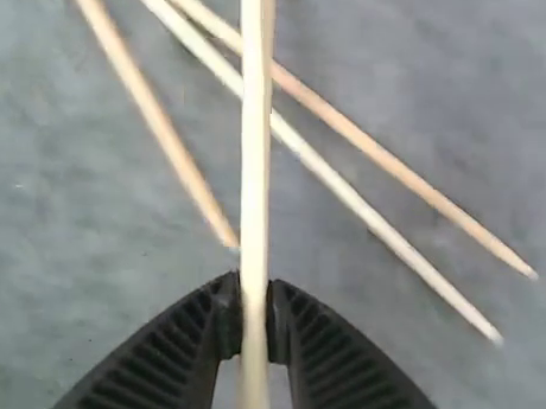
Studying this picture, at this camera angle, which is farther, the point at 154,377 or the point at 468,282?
the point at 468,282

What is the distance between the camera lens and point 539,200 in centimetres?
22.2

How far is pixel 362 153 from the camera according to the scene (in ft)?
0.670

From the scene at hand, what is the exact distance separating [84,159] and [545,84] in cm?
18.1

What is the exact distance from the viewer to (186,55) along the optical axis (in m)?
0.185

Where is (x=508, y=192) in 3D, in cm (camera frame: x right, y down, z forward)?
(9.8, -0.5, 21.9)

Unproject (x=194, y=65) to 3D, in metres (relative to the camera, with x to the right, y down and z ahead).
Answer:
(-0.027, -0.048, 0.186)

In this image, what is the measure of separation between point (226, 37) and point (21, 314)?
4.57 inches

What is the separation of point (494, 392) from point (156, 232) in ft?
0.524

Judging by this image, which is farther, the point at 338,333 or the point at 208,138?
the point at 208,138

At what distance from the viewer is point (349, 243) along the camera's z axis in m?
0.206

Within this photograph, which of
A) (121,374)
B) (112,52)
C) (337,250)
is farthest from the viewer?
(337,250)

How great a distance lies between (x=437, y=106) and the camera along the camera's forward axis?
8.19 inches

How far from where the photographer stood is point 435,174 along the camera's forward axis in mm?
211

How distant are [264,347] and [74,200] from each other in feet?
0.307

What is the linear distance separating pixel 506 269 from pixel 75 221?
171mm

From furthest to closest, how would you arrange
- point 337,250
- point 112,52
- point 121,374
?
1. point 337,250
2. point 112,52
3. point 121,374

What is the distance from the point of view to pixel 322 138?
0.200 metres

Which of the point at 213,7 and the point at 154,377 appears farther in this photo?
the point at 213,7

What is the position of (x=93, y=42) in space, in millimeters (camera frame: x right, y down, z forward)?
(-58, -53, 178)

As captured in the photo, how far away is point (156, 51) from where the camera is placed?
0.599 ft

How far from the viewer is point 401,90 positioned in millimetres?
204

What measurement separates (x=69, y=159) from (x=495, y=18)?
167mm
